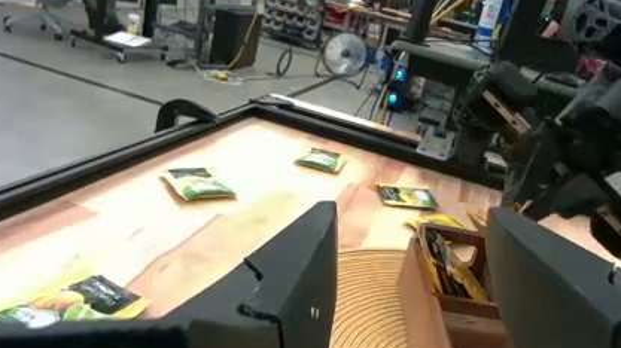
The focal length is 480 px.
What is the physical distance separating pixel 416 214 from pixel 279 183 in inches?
6.42

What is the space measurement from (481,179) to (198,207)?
1.358ft

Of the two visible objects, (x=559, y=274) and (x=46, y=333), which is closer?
(x=46, y=333)

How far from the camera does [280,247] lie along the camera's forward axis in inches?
3.27

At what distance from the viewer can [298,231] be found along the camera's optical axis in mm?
90

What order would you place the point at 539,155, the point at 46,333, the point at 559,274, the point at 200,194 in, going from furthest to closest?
the point at 200,194, the point at 539,155, the point at 559,274, the point at 46,333

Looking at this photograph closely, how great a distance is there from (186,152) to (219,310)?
560 millimetres

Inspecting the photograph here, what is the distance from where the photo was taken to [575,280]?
0.068 metres

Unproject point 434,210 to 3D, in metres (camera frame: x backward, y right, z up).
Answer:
(-0.575, 0.150, -0.044)

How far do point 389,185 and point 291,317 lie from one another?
556 millimetres

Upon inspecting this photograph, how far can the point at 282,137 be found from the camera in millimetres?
704

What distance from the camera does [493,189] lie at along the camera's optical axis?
0.671 metres

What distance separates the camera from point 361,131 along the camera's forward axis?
0.763 metres

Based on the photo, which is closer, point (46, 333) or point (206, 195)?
point (46, 333)

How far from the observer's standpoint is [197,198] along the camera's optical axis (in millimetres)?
510

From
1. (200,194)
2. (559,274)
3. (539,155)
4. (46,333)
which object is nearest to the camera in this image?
(46,333)

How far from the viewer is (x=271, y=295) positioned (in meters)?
0.067

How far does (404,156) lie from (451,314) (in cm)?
41.6

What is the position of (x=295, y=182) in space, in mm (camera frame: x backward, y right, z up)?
(-585, -16, -9)

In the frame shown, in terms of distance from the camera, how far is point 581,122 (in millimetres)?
325

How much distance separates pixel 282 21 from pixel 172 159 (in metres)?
4.121

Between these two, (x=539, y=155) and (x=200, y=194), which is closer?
(x=539, y=155)

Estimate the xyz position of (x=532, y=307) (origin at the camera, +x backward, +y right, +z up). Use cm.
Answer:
(-8.0, 3.8, -2.3)
